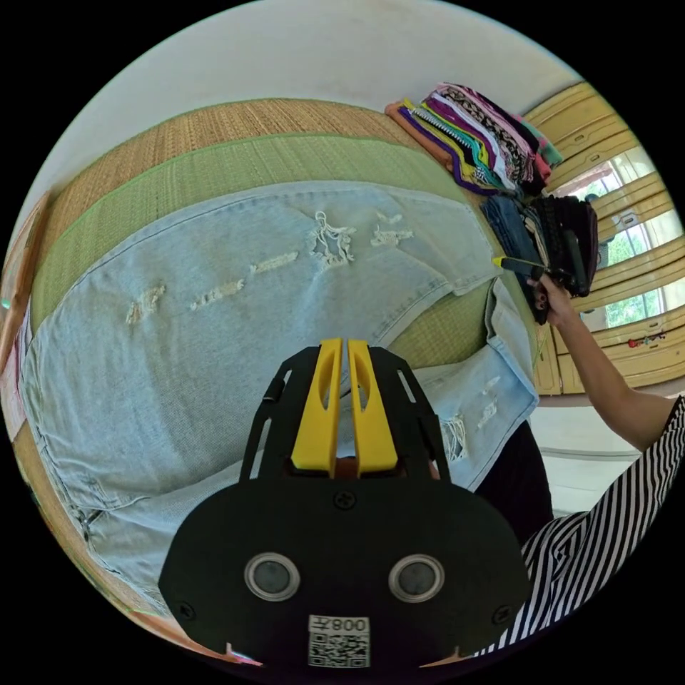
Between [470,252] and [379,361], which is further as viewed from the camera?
[470,252]

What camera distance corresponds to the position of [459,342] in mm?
299

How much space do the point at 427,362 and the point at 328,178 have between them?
33.2cm

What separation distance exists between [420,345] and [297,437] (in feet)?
0.77

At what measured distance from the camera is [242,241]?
0.643 feet

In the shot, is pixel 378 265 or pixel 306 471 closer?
pixel 306 471

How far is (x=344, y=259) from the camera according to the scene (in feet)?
0.79

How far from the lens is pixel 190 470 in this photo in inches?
5.65

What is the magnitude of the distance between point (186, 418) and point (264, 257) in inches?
7.47

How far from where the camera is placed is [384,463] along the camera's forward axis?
61mm

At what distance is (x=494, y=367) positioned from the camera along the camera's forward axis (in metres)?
0.31

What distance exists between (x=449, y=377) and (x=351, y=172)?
0.39m

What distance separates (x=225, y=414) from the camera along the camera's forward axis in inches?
6.66

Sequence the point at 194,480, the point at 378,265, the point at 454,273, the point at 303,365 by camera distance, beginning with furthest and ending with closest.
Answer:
the point at 454,273, the point at 378,265, the point at 194,480, the point at 303,365

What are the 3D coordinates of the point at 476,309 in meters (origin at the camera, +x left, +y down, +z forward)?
(-0.250, -0.077, 0.333)

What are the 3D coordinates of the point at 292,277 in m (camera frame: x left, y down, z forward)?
(0.059, -0.081, 0.213)

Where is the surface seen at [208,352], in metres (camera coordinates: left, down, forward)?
(0.135, 0.003, 0.172)

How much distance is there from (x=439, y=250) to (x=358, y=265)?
0.18 meters

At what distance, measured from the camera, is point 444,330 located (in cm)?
29.0

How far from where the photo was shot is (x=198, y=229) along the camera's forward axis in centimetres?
17.4

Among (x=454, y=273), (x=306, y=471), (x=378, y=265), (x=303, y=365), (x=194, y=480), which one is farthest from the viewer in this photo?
(x=454, y=273)

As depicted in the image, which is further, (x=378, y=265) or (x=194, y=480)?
(x=378, y=265)

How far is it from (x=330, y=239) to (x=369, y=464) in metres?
0.25
